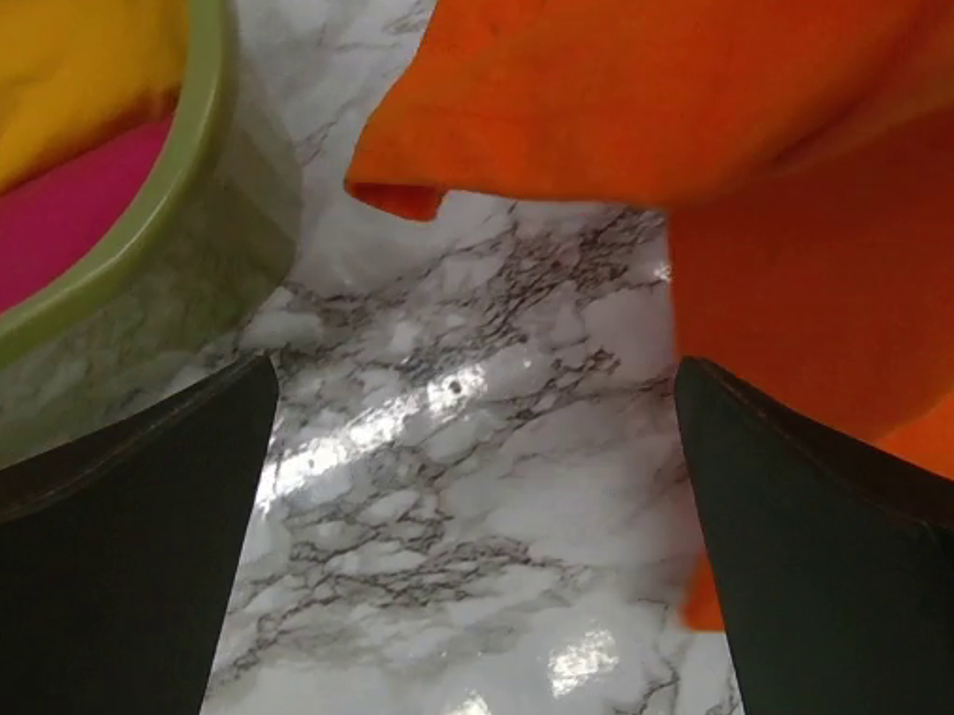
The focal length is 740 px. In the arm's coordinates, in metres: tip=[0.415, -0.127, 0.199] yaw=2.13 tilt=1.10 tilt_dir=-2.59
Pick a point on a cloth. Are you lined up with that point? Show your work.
Cloth: pixel (70, 55)
Going straight down, the gripper lands at: (481, 415)
Gap right in the picture ~ -0.138 m
Gap up in the picture ~ 0.117 m
Picture right, in the arm's axes = (cos(yaw), sin(yaw)) = (cos(2.13), sin(2.13)) = (-0.531, 0.848)
Picture up, in the arm's axes = (-sin(yaw), cos(yaw)) = (-0.848, -0.531)
Move = gap right * picture right + gap up * picture up = -0.138 * (-0.531, 0.848) + 0.117 * (-0.848, -0.531) = (-0.026, -0.179) m
Target = tip + move = (0.415, -0.127) + (-0.026, -0.179) = (0.389, -0.306) m
Distance to move = sqrt((-0.026)**2 + (-0.179)**2) = 0.181 m
Lined up (within 0.02 m)? 0.181 >= 0.02, so no
